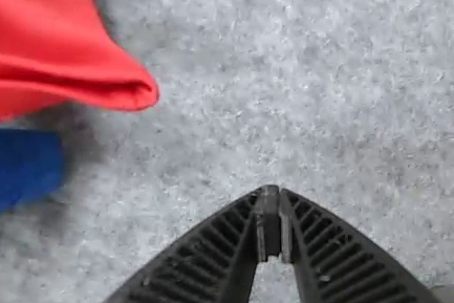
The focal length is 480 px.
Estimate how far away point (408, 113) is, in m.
0.16
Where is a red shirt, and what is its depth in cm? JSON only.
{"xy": [35, 23], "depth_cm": 13.9}
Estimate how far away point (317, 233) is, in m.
0.11
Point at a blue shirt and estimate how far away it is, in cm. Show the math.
Location: (8, 171)
Edges: (17, 129), (17, 203)
Span in pixels = 203 - 129 = 74 px
True span ≈ 2.0 cm
Depth = focal length * true span / span in pixels = 480 * 2.0 / 74 = 13.0 cm
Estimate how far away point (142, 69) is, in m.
0.11
